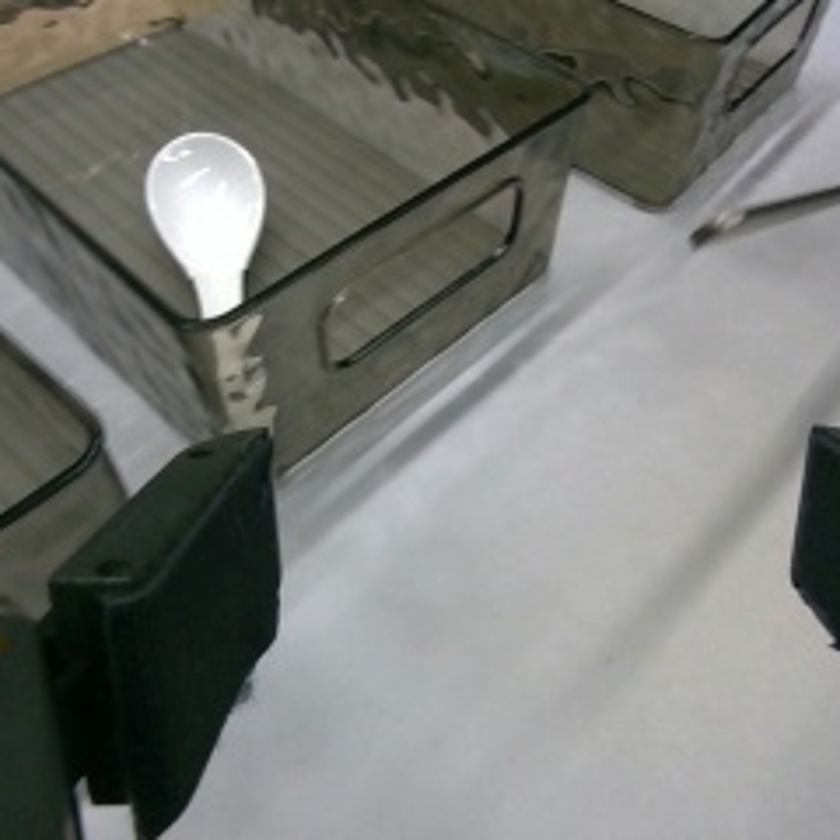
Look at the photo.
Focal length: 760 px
<question>Can I get the width of the white spoon? Report lengths in metres. Leave out the unit.</question>
<answer>0.041</answer>
<question>If I'm looking through this camera, how far away is the white spoon? Report lengths in metres. Leave out the unit.</question>
<answer>0.286</answer>
